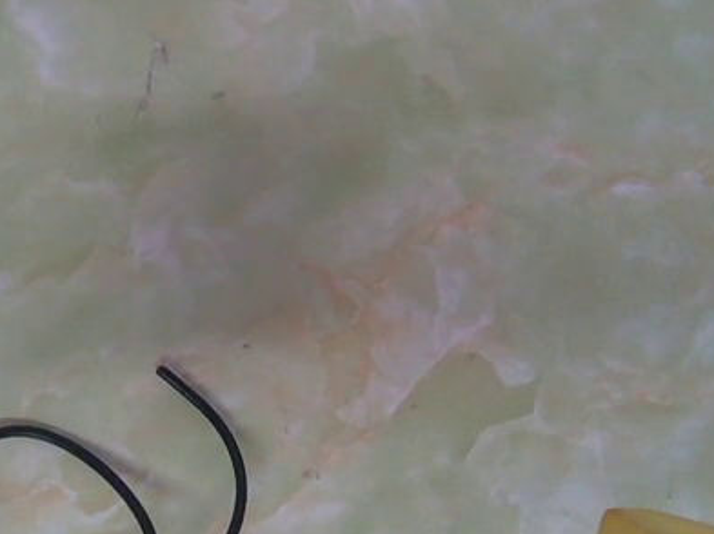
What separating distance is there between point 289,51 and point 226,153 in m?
0.042

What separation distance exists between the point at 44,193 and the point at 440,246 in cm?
12.5

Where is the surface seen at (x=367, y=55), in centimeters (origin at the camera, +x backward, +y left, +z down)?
(-24.1, -0.3, -7.1)

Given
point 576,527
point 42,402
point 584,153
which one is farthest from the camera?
point 584,153

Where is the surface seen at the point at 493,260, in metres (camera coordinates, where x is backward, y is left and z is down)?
(-0.234, -0.043, -0.002)

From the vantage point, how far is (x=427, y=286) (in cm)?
22.8

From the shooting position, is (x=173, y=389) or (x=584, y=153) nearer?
(x=173, y=389)

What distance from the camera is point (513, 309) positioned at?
23.2cm

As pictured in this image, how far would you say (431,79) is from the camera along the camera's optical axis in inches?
9.63

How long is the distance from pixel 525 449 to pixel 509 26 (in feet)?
0.474

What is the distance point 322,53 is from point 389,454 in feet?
0.432

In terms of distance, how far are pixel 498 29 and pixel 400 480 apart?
15.7cm

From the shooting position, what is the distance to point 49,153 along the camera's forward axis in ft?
0.689

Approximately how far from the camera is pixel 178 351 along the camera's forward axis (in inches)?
8.09

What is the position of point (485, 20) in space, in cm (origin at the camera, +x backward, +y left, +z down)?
(-25.4, -4.5, -8.6)

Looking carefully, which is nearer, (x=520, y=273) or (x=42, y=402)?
(x=42, y=402)

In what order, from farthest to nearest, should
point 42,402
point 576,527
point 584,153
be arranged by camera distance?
point 584,153
point 576,527
point 42,402

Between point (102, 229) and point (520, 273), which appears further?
point (520, 273)

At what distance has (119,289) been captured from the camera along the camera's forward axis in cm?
20.6

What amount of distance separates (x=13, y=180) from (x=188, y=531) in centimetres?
11.7

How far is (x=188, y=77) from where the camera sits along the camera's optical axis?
0.225m

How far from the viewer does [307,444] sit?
0.682 ft

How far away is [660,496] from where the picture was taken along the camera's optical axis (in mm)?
229
